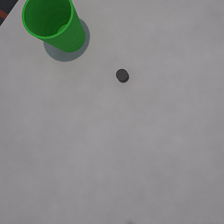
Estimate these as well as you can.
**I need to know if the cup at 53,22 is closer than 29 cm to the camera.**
no

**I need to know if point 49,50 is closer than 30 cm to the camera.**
no

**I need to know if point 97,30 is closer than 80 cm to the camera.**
yes

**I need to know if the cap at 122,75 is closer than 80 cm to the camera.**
yes

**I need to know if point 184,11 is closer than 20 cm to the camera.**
no

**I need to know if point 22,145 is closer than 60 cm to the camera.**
yes

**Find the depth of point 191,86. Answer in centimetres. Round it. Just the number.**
37

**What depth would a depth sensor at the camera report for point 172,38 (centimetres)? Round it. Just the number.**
38

